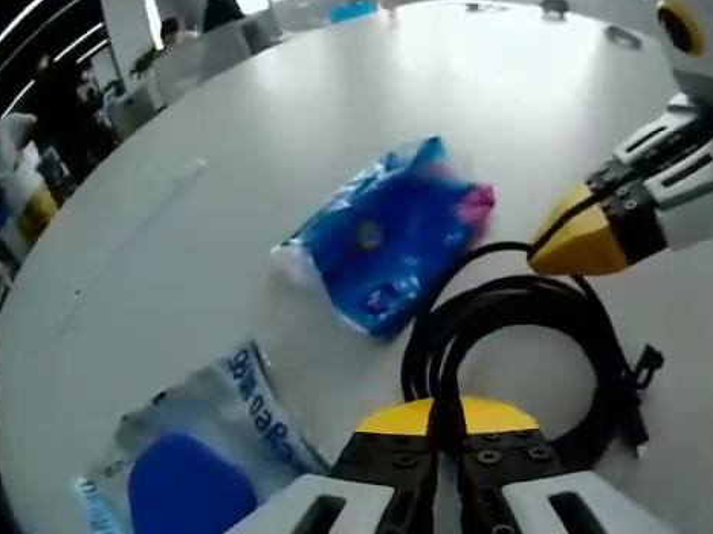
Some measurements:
Using depth, how far is the spot at (x=298, y=113) from the spot at (x=651, y=376)? A rough figure will do. Write numbers in words.
forty-five centimetres

Estimate the distance between the camera and the spot at (x=298, y=113). A rough figure will do. Write numbers in words.
forty centimetres

Depth estimate for the spot at (x=179, y=139), please. A rough figure will do. Write numbers in words.
forty-eight centimetres

which is nearer, the spot at (x=606, y=463) or the spot at (x=559, y=289)
the spot at (x=606, y=463)

Which is farther from the spot the photo was taken from, the spot at (x=409, y=11) or the spot at (x=651, y=376)?
the spot at (x=409, y=11)

How far is the spot at (x=558, y=344) from where the picture was taken? A rough figure will do. Write numbers in words.
fourteen centimetres

How far apart, point to point, are the spot at (x=606, y=463) and the spot at (x=558, y=344)? A rough figure will do. Write numbers in words.
seven centimetres

